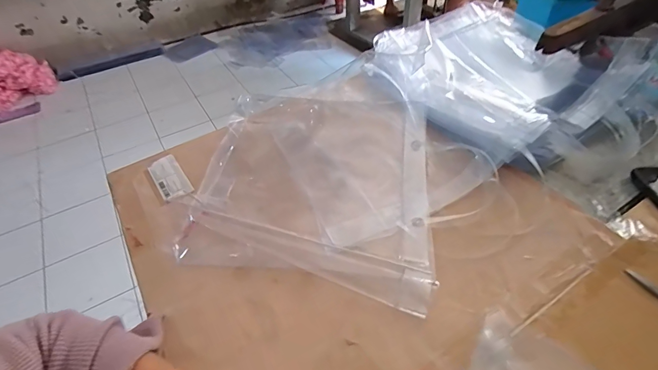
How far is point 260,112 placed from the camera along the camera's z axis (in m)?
0.553

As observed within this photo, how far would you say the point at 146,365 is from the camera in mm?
275

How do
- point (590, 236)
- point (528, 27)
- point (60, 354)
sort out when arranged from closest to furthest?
point (60, 354) → point (590, 236) → point (528, 27)

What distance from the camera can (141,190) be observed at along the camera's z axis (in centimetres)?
50.2

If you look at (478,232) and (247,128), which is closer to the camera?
(478,232)

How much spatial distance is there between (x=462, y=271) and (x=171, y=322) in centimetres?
29.7

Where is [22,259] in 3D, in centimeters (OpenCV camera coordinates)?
(-128.8, 31.1, 154.6)

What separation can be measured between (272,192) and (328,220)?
90 mm

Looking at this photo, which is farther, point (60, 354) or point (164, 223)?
point (164, 223)

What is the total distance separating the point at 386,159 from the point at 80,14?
2.632 metres

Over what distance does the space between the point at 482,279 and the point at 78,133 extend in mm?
2281

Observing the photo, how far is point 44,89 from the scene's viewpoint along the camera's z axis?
2.273 meters

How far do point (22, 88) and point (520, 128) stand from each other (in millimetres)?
2703

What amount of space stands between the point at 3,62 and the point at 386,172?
8.463 feet

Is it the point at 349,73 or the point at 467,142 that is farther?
the point at 349,73

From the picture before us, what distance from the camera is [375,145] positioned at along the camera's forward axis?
50.9cm

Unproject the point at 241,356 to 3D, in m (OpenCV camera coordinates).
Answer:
(-0.079, 0.156, 0.334)

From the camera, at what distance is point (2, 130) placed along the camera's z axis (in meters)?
2.053

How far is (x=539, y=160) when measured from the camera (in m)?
0.465

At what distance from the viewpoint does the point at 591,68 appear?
587 mm

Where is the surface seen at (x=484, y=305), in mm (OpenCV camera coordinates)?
(150, 116, 356)

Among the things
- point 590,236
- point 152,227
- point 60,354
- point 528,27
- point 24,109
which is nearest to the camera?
point 60,354

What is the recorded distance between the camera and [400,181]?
47.1 cm
